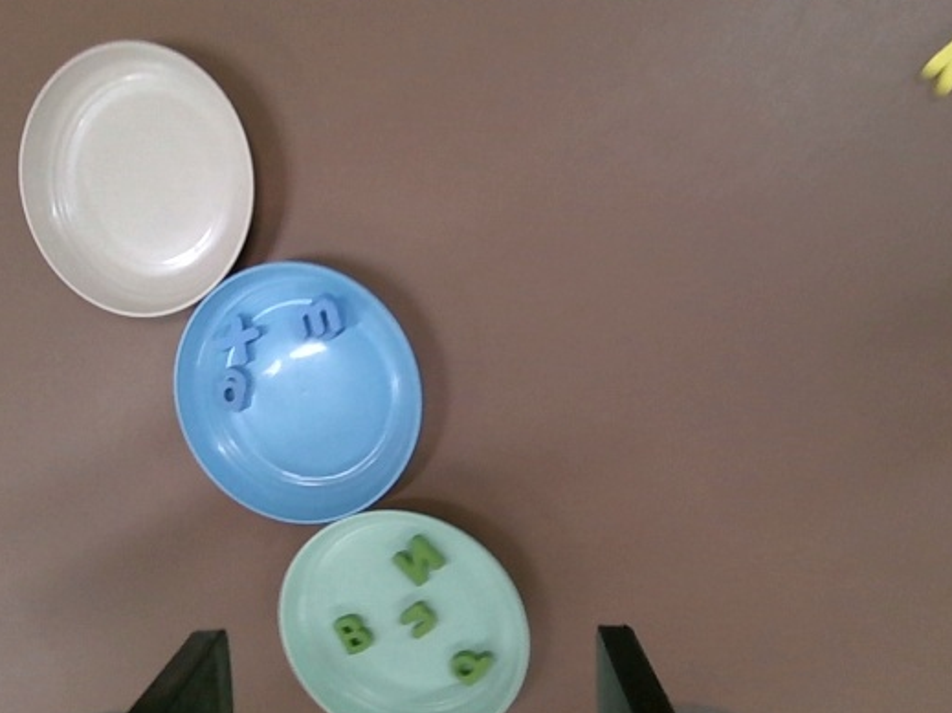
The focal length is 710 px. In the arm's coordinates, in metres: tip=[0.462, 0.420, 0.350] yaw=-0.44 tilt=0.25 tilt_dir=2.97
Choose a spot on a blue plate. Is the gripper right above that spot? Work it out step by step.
Blue plate: pixel (298, 383)
Going straight down, the gripper lands at: (562, 381)
Offset right in the image ~ -0.200 m
Offset up in the image ~ -0.008 m
Image right, in the arm's axes = (cos(yaw), sin(yaw)) = (cos(-0.44), sin(-0.44)) = (0.905, -0.426)
Image up, in the arm's axes = (-sin(yaw), cos(yaw)) = (0.426, 0.905)
Move = offset right * image right + offset up * image up = -0.200 * (0.905, -0.426) + (-0.008) * (0.426, 0.905) = (-0.184, 0.078) m
New position = tip + move = (0.462, 0.420) + (-0.184, 0.078) = (0.278, 0.498) m
Length of the move = sqrt((-0.184)**2 + 0.078**2) = 0.200 m
Lined up (within 0.02 m)? 0.200 >= 0.02, so no
